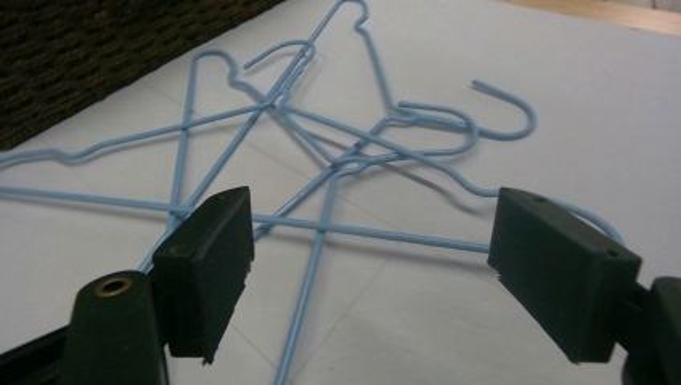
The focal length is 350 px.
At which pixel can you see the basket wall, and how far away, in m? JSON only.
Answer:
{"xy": [82, 48], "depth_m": 0.274}

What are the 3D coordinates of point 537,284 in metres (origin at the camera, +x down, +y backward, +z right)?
(0.021, -0.080, 0.046)

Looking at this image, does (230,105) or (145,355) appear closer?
(145,355)

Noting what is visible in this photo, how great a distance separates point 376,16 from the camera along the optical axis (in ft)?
1.177

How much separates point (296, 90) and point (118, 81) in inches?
6.23

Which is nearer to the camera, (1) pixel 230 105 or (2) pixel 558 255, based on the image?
(2) pixel 558 255

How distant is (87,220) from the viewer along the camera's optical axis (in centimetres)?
21.6

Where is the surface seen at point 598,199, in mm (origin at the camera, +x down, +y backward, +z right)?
(4, -195, 146)

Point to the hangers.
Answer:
[275, 100]

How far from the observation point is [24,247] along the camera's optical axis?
20.6 centimetres

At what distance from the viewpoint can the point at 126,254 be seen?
0.197m

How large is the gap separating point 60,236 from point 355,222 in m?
0.178

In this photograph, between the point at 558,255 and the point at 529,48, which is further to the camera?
the point at 529,48

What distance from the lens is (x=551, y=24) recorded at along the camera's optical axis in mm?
321

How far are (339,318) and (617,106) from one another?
9.57 inches

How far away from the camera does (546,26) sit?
12.62 inches

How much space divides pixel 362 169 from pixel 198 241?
0.160 meters

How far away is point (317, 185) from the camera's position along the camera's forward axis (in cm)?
21.7

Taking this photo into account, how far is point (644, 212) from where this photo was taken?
18.7 centimetres
